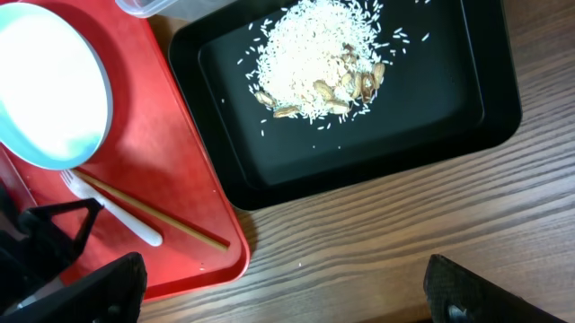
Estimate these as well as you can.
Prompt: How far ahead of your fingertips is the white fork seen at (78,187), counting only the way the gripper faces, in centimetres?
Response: 25.1 centimetres

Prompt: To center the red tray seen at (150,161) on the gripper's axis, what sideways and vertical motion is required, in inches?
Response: 6.4 inches to the left, 3.0 inches down

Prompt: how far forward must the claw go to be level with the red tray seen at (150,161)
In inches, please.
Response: 9.6 inches

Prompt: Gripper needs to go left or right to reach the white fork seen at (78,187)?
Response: Left

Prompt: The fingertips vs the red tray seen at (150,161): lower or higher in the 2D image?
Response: Lower

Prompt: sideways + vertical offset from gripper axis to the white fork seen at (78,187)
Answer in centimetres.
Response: 26.7 centimetres to the left, 11.4 centimetres down

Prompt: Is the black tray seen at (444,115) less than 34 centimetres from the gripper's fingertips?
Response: Yes

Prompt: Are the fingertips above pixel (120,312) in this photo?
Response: Yes

